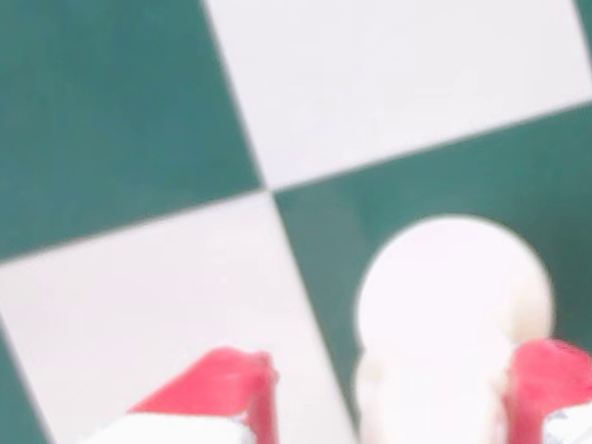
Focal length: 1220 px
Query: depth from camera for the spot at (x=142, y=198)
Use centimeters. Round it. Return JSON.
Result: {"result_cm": 14}
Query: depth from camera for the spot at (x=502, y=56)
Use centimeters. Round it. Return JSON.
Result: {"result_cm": 13}
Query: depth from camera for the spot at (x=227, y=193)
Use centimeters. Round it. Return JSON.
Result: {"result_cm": 13}
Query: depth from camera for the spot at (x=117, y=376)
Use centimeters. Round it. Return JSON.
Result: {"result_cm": 14}
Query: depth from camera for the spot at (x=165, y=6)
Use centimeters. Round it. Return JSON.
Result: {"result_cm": 13}
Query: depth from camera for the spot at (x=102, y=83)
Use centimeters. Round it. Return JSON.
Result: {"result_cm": 13}
